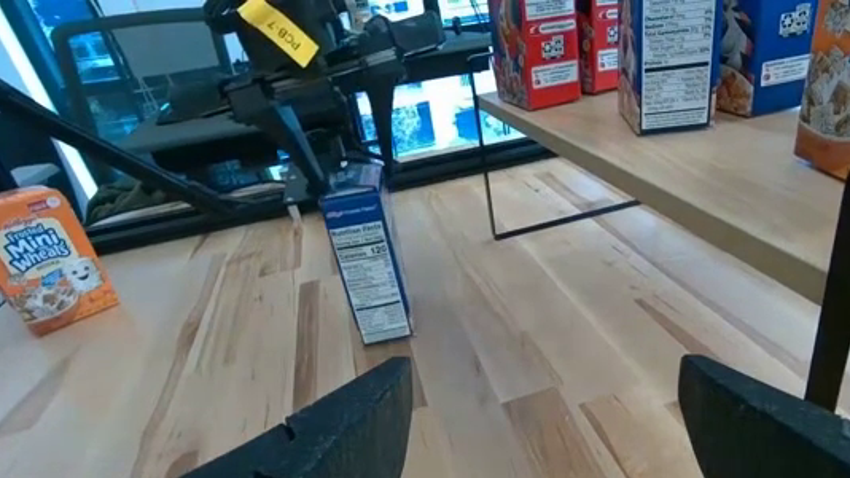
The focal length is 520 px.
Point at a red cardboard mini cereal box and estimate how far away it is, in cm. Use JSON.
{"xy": [534, 23], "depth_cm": 35.5}
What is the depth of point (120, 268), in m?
0.61
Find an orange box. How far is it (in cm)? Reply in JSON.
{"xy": [42, 265], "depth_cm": 46.8}
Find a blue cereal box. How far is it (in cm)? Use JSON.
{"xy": [669, 78], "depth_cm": 26.7}
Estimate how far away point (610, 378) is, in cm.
34.1
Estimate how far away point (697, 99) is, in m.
0.28
